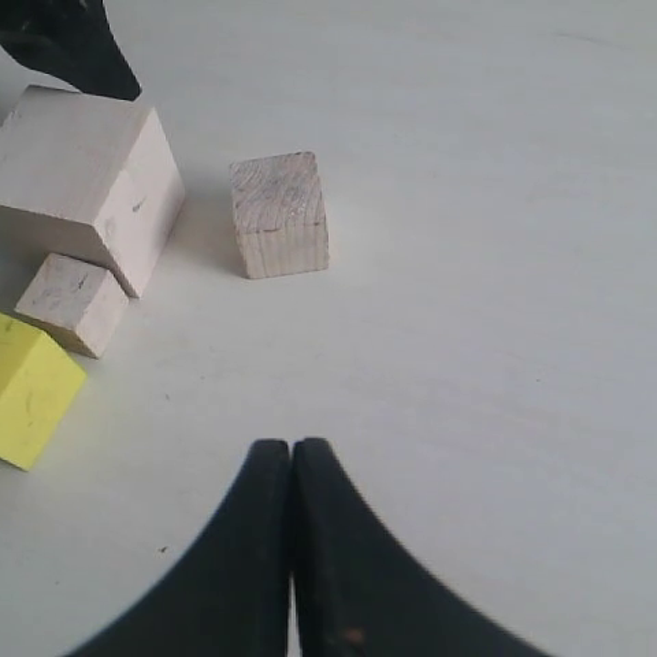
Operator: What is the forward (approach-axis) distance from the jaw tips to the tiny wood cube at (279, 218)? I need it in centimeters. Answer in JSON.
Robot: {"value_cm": 25}
